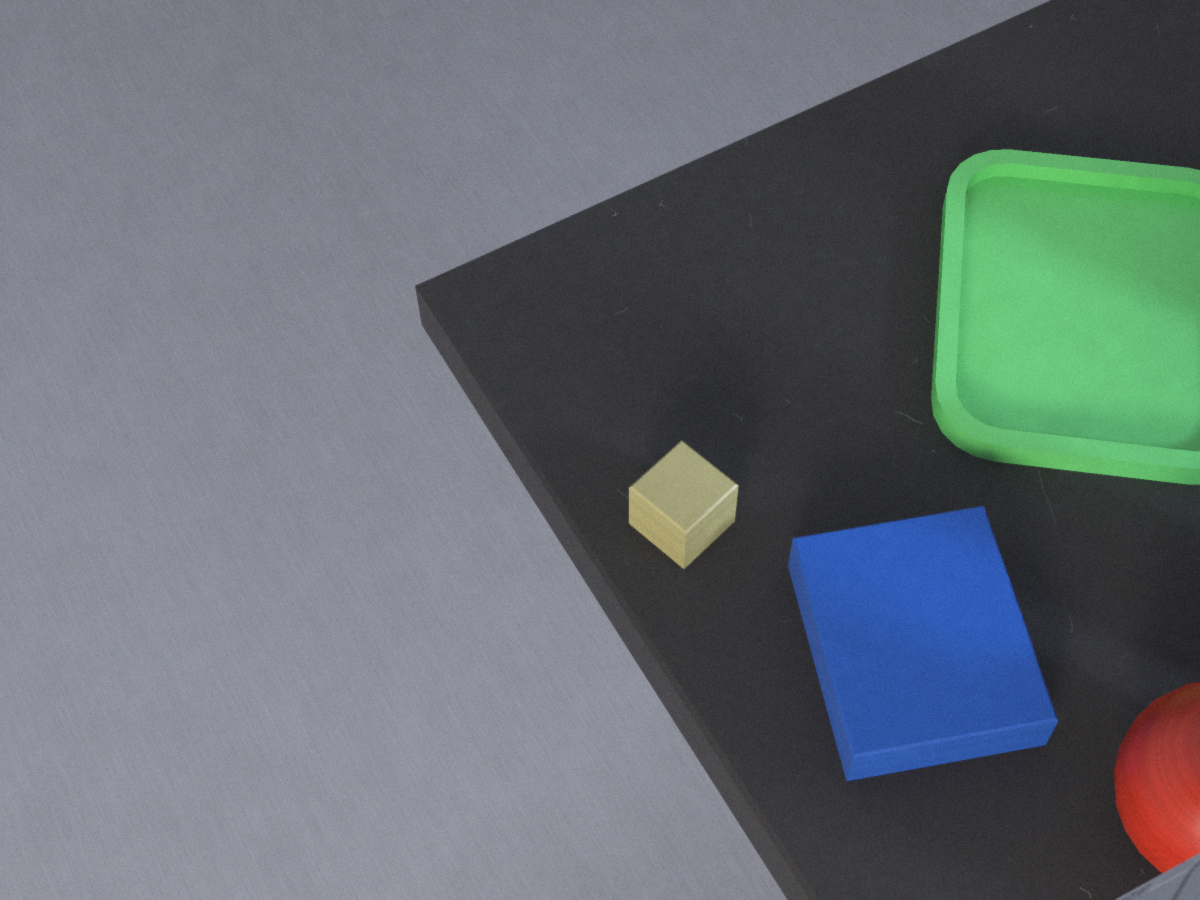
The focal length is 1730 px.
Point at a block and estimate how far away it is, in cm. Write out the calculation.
Pixel: (682, 504)
Opposite edges: (646, 537), (718, 470)
Size in the image = sqrt((718 - 646)^2 + (537 - 470)^2) = 98 px
Real size ≈ 3.5 cm
Distance from the camera = focal length * real size / size in the image = 1730 * 3.5 / 98 = 61.8 cm
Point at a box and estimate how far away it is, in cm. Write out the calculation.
Pixel: (919, 643)
Opposite edges: (890, 522), (954, 760)
Size in the image = sqrt((954 - 890)^2 + (760 - 522)^2) = 246 px
Real size ≈ 8.2 cm
Distance from the camera = focal length * real size / size in the image = 1730 * 8.2 / 246 = 57.7 cm
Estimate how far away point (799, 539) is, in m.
0.585
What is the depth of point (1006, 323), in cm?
65.4
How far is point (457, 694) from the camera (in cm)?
154.1
